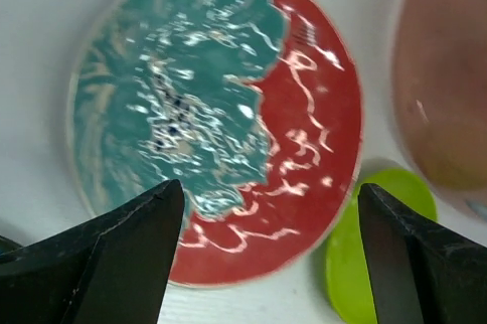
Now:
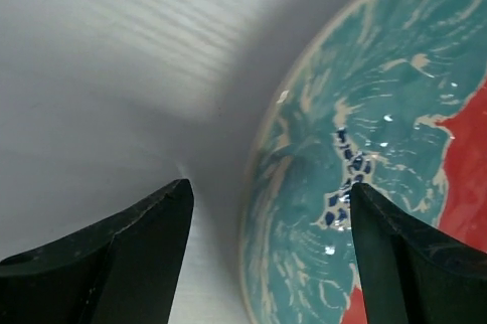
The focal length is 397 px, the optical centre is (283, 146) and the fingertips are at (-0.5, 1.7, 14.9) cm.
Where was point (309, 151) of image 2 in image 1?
[131, 86]
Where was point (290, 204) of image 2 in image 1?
[118, 124]
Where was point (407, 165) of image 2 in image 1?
[224, 113]
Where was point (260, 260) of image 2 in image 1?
[91, 157]
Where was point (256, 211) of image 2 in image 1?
[81, 115]
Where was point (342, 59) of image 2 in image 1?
[144, 22]
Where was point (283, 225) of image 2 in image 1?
[113, 138]
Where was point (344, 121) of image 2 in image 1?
[159, 69]
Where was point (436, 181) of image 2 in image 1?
[255, 130]
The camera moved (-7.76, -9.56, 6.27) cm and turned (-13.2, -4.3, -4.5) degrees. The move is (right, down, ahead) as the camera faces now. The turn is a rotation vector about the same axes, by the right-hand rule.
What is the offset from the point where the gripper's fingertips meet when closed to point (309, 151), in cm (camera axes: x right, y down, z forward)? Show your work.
Match in image 1: (131, 86)
Lens distortion: small
With the camera's turn undone = (131, 86) rotated by (13.2, 4.3, 4.5) degrees = (164, -21)
Shift in y = -21 − 151 = -172 px
Pixels from centre = -21 − 146 = -167 px
Depth = (focal length × move down − pixels from centre × move ahead) ÷ shift = (397 × (-9.56) − (-167) × 6.27) ÷ (-172) = (-3795.32 − (-1047.09)) ÷ (-172) = -2748.23 ÷ (-172) = 16.0 cm
Right of the camera = (x − centre x) × depth ÷ focal length = (309 − 283) × 16.0 ÷ 397 = 1.0 cm
Down from the camera = (y − centre y) × depth ÷ focal length = (151 − 146) × 16.0 ÷ 397 = 0.2 cm
Offset = (right, down, depth) − fingertips = (1.0, 0.2, 16.0) − (-0.5, 1.7, 14.9) = (1.5, -1.5, 1.1) cm
Would the fingertips close on that exact spot? no
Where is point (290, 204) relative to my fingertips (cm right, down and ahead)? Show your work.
Match in image 1: (118, 124)
Lens distortion: small
With the camera's turn undone = (118, 124) rotated by (13.2, 4.3, 4.5) degrees = (152, 19)
Shift in y = 19 − 204 = -185 px
Pixels from centre = 19 − 146 = -127 px
Depth = (focal length × move down − pixels from centre × move ahead) ÷ shift = (397 × (-9.56) − (-127) × 6.27) ÷ (-185) = (-3795.32 − (-796.29)) ÷ (-185) = -2999.03 ÷ (-185) = 16.2 cm
Right of the camera = (x − centre x) × depth ÷ focal length = (290 − 283) × 16.2 ÷ 397 = 0.3 cm
Down from the camera = (y − centre y) × depth ÷ focal length = (204 − 146) × 16.2 ÷ 397 = 2.4 cm
Offset = (right, down, depth) − fingertips = (0.3, 2.4, 16.2) − (-0.5, 1.7, 14.9) = (0.8, 0.7, 1.3) cm
Would the fingertips close on that exact spot? maybe
